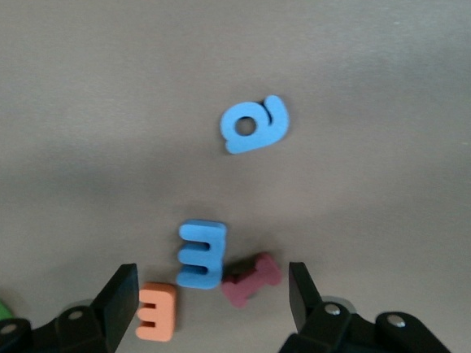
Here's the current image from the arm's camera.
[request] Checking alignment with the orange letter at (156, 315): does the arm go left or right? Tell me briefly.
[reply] Left, no doubt.
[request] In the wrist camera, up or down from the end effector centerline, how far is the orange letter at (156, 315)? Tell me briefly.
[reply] The orange letter at (156, 315) is 30 mm down.
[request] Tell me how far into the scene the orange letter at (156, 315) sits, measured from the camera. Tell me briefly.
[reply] About 176 mm.
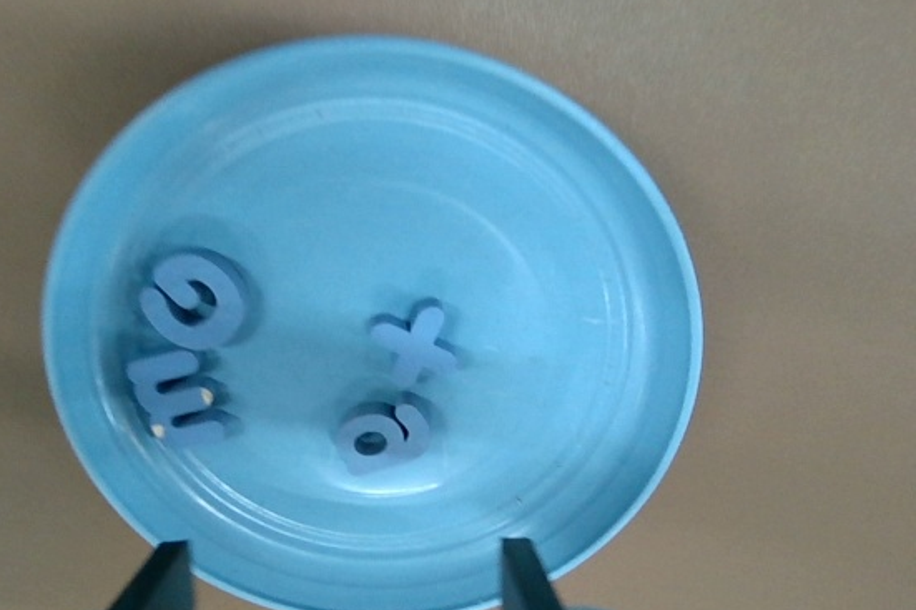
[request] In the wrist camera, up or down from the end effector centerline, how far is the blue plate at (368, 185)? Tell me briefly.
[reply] The blue plate is 98 mm up.
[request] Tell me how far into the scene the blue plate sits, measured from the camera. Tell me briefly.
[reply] About 192 mm.
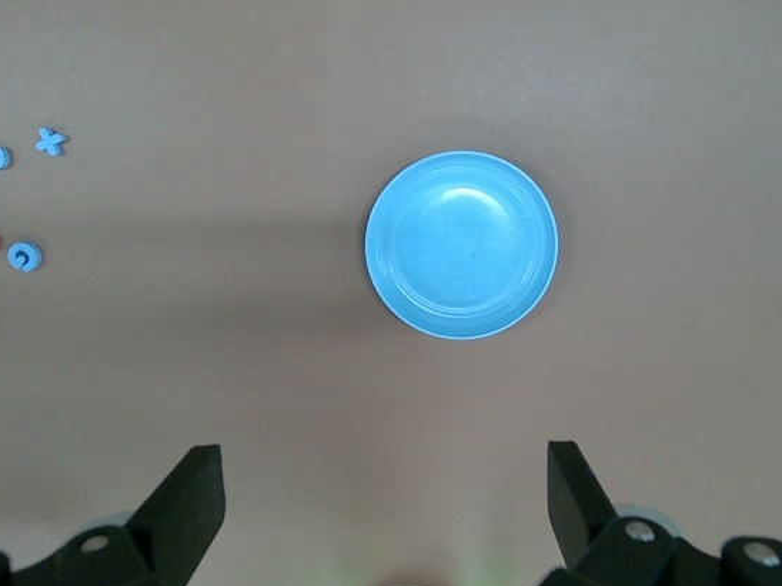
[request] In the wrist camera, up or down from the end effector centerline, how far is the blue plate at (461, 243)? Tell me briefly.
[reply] The blue plate is 20 mm up.
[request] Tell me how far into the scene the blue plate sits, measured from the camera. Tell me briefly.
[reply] About 587 mm.
